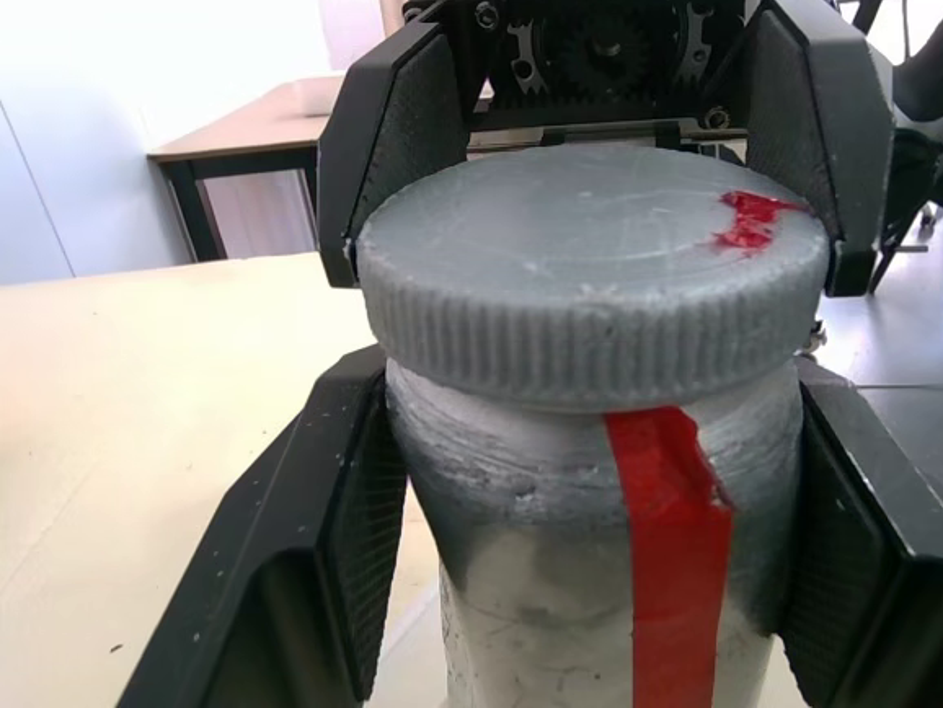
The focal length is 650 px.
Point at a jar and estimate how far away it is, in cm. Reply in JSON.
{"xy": [597, 578], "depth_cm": 6.4}
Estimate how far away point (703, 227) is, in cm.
6.5
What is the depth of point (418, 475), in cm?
7.3
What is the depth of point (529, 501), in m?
0.063
